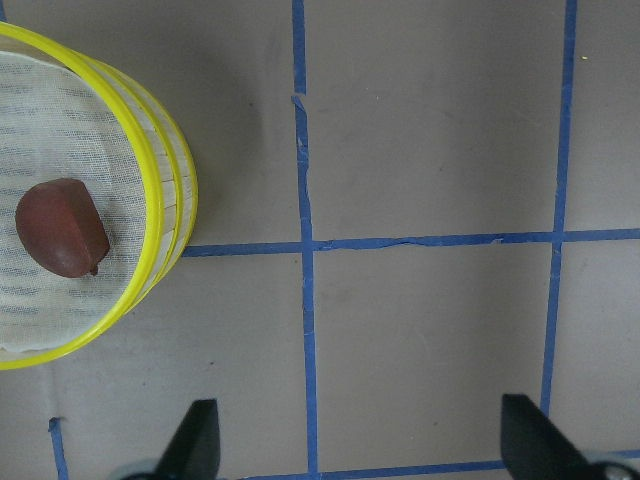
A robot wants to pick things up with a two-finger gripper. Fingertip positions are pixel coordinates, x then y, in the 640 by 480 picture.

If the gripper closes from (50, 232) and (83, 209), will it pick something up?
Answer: No

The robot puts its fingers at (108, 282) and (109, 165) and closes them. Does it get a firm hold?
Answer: No

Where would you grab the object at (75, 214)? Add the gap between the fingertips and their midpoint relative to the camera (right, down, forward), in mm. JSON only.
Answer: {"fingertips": [[15, 245], [124, 208]], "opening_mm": 83, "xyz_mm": [-170, -9, 312]}

